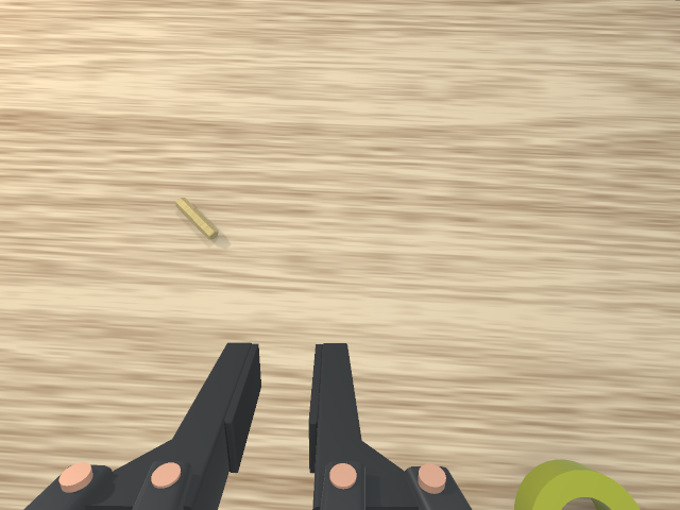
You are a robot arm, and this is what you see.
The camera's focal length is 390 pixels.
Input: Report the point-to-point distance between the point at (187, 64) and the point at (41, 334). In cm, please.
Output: 20.1 centimeters
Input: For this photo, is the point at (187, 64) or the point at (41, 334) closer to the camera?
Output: the point at (41, 334)
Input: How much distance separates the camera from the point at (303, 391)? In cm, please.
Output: 22.3 centimeters
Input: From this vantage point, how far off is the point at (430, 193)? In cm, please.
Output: 25.0 centimeters
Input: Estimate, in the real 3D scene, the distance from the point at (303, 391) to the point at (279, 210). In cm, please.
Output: 11.1 centimeters
